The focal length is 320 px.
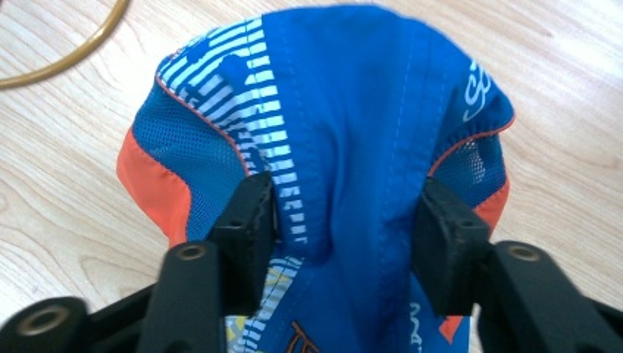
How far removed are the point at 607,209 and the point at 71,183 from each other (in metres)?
0.317

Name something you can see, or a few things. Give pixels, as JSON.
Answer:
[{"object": "blue cap", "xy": [353, 111]}]

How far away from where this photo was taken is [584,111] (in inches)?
7.99

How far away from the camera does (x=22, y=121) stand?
0.617 feet

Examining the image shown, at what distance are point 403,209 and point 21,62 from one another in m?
0.243

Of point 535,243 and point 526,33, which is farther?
point 526,33

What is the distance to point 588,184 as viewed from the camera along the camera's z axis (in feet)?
0.638

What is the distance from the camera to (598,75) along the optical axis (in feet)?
0.684

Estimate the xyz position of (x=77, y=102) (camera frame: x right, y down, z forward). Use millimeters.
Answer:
(-141, -45, 191)

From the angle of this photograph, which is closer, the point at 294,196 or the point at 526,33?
the point at 294,196

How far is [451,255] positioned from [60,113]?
0.733ft

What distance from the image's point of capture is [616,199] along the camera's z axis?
193 mm

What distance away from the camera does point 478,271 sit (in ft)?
0.224

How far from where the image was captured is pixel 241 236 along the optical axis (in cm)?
7.1

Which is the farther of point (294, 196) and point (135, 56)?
point (135, 56)

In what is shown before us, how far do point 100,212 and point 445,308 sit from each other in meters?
0.184

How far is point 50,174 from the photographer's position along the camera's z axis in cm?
18.2

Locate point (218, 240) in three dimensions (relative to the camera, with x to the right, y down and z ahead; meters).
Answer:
(-0.021, 0.014, 0.071)
